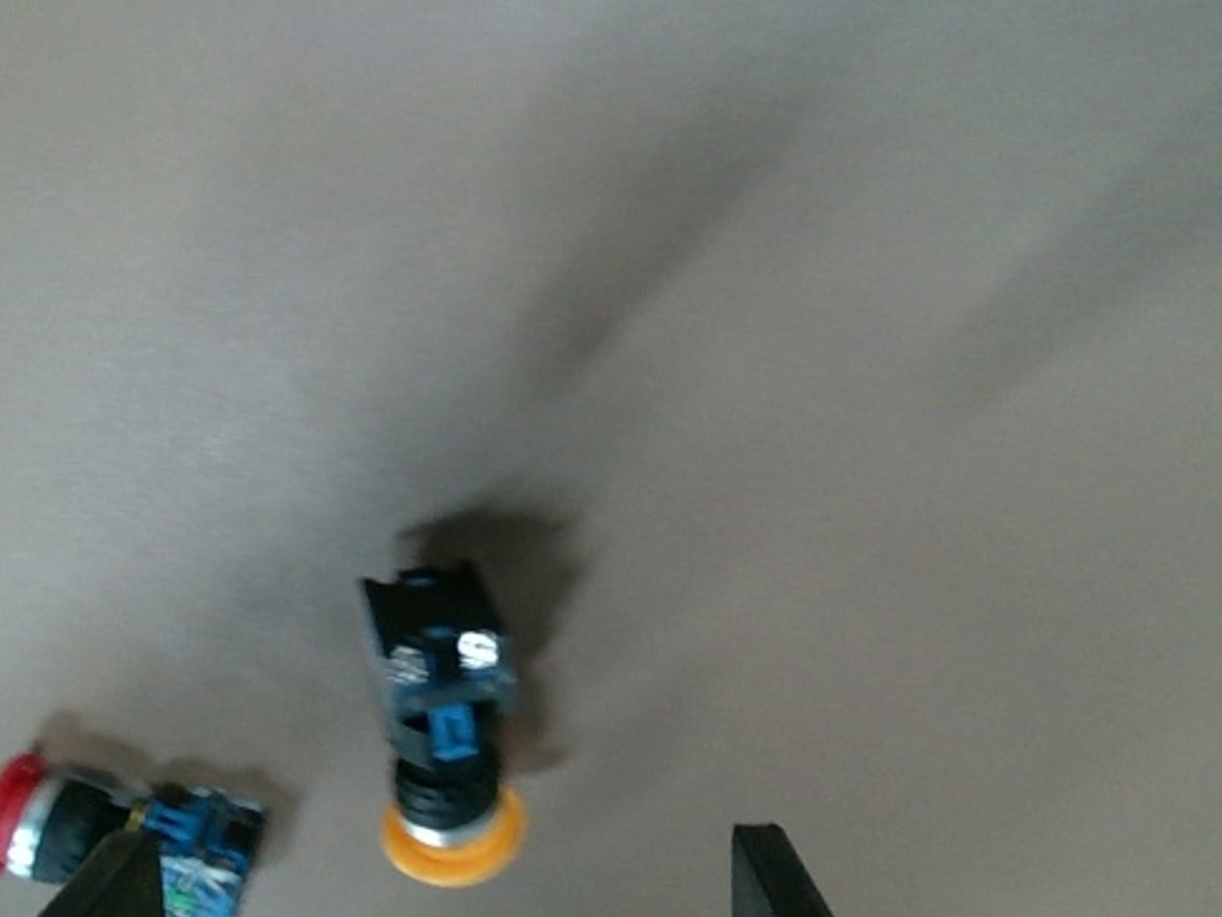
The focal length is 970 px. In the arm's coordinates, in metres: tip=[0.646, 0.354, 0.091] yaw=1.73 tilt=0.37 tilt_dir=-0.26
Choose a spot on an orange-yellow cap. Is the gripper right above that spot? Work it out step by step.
Orange-yellow cap: pixel (459, 865)
Spot straight below the gripper: (508, 620)
Error right in the image ≈ -0.011 m
Error up in the image ≈ -0.071 m
Image right, in the arm's axes = (cos(yaw), sin(yaw)) = (cos(1.73), sin(1.73)) = (-0.159, 0.987)
Image up, in the arm's axes = (-sin(yaw), cos(yaw)) = (-0.987, -0.159)
Move = error right × image right + error up × image up = -0.011 × (-0.159, 0.987) + (-0.071) × (-0.987, -0.159) = (0.072, 0.000) m
New position = tip + move = (0.646, 0.354) + (0.072, 0.000) = (0.718, 0.354) m
Length of the move = √(0.072² + 0.000²) = 0.072 m
Lined up (within 0.02 m)? 0.072 ≥ 0.02, so no
